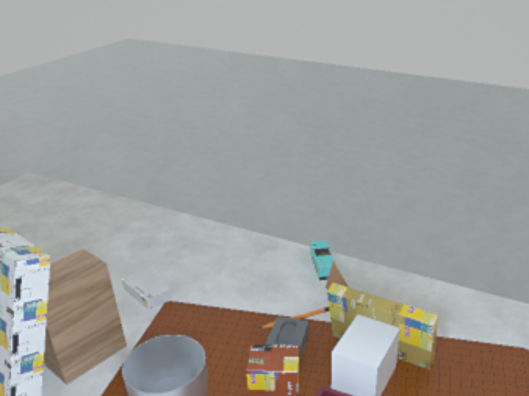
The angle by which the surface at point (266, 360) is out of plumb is 90°.
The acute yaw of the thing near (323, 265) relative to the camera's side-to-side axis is 84°.
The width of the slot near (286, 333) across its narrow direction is 0.026 meters.
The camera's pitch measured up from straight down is 62°.
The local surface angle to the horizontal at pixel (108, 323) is 90°.
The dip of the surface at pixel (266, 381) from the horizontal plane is 90°.
